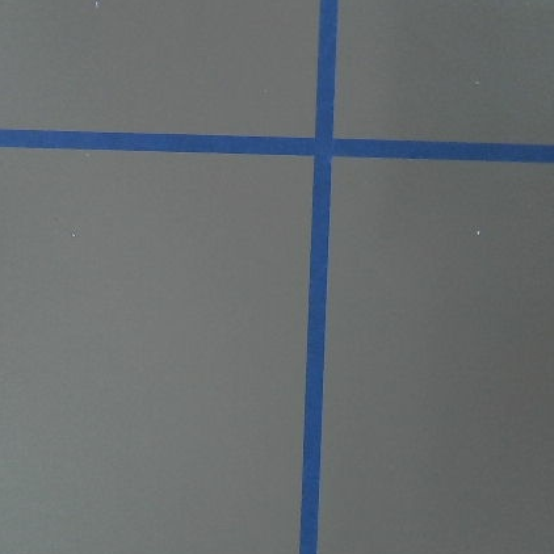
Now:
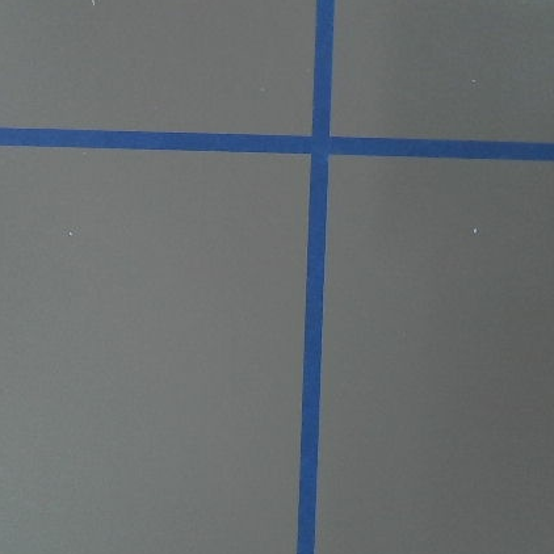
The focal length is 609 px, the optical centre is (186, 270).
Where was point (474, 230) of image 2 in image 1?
[477, 232]
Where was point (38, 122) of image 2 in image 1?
[41, 124]
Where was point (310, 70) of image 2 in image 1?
[313, 72]
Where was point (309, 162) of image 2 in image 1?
[312, 163]
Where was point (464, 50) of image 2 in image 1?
[467, 52]
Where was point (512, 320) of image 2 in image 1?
[515, 322]
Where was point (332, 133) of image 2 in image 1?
[335, 135]
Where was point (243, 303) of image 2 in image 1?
[246, 305]
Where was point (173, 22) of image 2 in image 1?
[177, 24]
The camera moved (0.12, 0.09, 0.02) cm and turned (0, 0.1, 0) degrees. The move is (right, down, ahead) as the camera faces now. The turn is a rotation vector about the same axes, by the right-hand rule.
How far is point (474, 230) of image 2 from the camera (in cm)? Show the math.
Match in image 1: (477, 232)
Lens distortion: small
With the camera's turn undone = (477, 232) rotated by (0, -0.1, 0) degrees = (476, 232)
Shift in x = 476 - 474 = 2 px, too small to triangulate
Depth by eye ≈ 34.8 cm
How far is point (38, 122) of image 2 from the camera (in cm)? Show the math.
Match in image 1: (41, 124)
Lens distortion: small
With the camera's turn undone = (41, 124) rotated by (0, -0.1, 0) degrees = (40, 124)
Shift in x = 40 - 38 = 2 px, too small to triangulate
Depth by eye ≈ 34.9 cm
